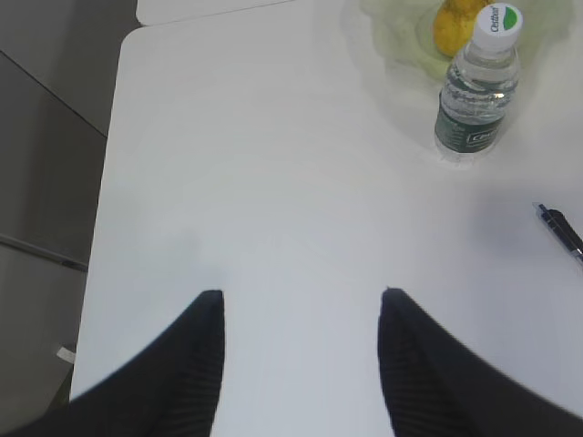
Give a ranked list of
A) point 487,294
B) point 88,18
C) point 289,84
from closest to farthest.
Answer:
1. point 487,294
2. point 289,84
3. point 88,18

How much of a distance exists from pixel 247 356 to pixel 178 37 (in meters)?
0.435

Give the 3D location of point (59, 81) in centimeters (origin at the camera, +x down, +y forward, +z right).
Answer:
(-29.9, 110.6, -56.8)

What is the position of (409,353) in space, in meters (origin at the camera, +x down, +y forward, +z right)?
(0.031, 0.092, 0.024)

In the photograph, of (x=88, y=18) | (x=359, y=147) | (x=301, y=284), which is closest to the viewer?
(x=301, y=284)

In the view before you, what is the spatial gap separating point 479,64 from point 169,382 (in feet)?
1.132

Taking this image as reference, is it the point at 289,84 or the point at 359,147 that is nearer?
the point at 359,147

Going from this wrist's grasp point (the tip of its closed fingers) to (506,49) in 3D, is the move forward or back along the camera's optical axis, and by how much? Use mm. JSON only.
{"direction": "forward", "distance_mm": 208}

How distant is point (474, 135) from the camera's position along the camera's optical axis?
1.358 feet

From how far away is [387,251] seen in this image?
1.486 feet

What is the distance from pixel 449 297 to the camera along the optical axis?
1.394ft

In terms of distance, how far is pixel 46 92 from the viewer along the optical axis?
107.4 cm

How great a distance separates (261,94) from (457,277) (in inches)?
12.29

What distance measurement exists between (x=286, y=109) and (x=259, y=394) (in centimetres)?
31.8

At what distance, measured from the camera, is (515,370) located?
39.2cm

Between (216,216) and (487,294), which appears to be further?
(216,216)

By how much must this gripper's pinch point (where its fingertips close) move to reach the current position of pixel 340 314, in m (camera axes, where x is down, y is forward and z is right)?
(0.077, 0.319, 0.045)

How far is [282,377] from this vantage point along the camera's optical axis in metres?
0.430

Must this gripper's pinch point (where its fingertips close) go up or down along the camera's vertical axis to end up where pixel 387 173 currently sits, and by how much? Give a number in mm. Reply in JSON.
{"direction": "up", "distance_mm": 65}

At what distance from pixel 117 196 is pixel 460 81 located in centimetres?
40.3

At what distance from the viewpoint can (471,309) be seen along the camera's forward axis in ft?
1.369

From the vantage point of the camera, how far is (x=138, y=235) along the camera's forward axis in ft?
1.708

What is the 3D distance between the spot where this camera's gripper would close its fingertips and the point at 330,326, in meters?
0.331

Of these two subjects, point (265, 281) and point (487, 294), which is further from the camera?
point (265, 281)

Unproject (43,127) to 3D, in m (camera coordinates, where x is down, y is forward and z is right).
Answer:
(-0.176, 1.046, -0.576)

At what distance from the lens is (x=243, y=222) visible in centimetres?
49.8
